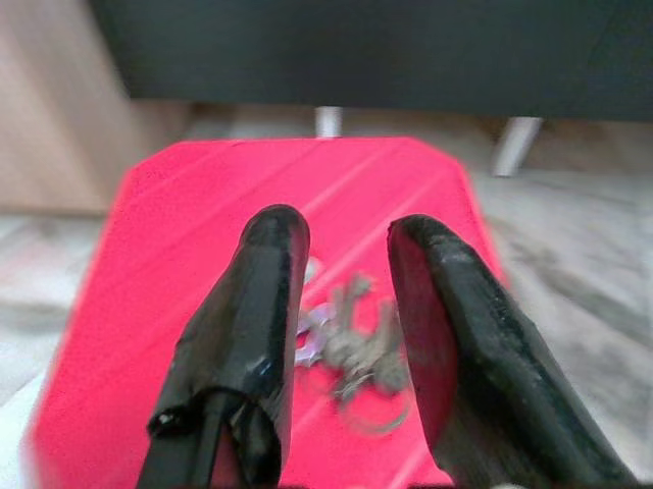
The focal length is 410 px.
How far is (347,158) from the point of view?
332mm

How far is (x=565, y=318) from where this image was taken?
29.31 inches

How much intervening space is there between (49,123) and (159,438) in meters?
0.696

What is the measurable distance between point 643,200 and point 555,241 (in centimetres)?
26.0

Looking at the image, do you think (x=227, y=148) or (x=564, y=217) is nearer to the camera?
(x=227, y=148)

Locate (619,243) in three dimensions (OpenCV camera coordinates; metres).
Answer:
(0.615, 0.007, 0.841)

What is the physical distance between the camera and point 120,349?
0.771 ft

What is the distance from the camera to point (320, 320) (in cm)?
23.3

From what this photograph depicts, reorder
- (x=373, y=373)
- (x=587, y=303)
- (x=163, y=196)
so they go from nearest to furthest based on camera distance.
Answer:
1. (x=373, y=373)
2. (x=163, y=196)
3. (x=587, y=303)

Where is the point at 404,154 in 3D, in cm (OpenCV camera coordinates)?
(6.7, -7.1, 33.6)

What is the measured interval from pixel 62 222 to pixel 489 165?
0.970 meters

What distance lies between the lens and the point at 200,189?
31.4cm

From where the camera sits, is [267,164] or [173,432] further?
[267,164]

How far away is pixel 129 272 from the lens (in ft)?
0.875

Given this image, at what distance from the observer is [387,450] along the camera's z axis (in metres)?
0.192

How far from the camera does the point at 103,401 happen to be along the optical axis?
0.715 ft

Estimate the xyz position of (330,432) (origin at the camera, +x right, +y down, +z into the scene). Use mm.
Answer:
(3, 94, 199)

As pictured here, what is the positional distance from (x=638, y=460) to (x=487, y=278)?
758mm

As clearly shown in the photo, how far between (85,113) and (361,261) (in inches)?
23.80

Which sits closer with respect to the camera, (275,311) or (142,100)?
(275,311)

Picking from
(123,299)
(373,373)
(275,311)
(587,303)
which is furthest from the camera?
(587,303)

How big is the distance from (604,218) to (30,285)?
1.184 meters

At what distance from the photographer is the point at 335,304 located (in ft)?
0.798
